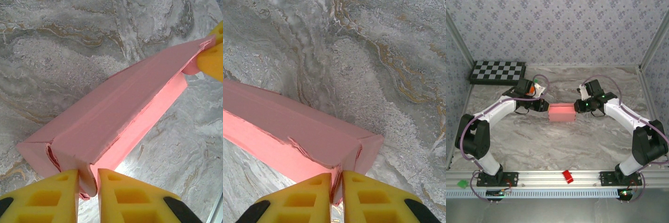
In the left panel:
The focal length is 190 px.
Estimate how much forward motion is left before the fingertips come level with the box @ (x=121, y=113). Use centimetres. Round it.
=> 3 centimetres
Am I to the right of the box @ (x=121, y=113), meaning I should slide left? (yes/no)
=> no
